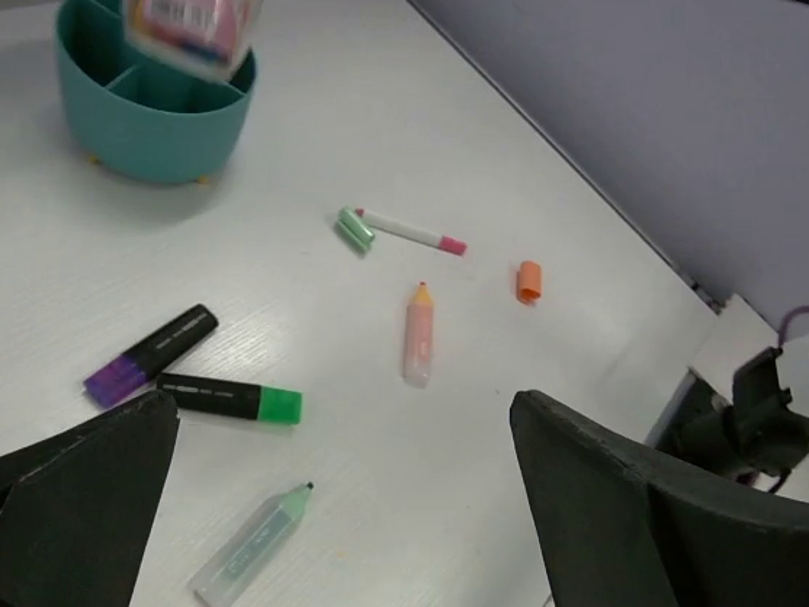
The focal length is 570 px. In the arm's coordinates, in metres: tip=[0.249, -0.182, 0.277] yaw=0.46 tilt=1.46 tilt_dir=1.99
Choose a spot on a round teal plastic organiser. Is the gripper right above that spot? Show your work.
Round teal plastic organiser: pixel (159, 124)
Where the gripper would land: (208, 572)
Offset right in the image ≈ -0.088 m
Offset up in the image ≈ 0.285 m
Image right, in the arm's axes = (cos(yaw), sin(yaw)) = (cos(0.46), sin(0.46)) = (0.896, 0.444)
Image up, in the arm's axes = (-sin(yaw), cos(yaw)) = (-0.444, 0.896)
Move = offset right × image right + offset up × image up = -0.088 × (0.896, 0.444) + 0.285 × (-0.444, 0.896) = (-0.205, 0.216) m
Target = tip + move = (0.249, -0.182) + (-0.205, 0.216) = (0.044, 0.034) m
Length of the move = √((-0.205)² + 0.216²) = 0.298 m
Lined up (within 0.02 m)? 0.298 ≥ 0.02, so no
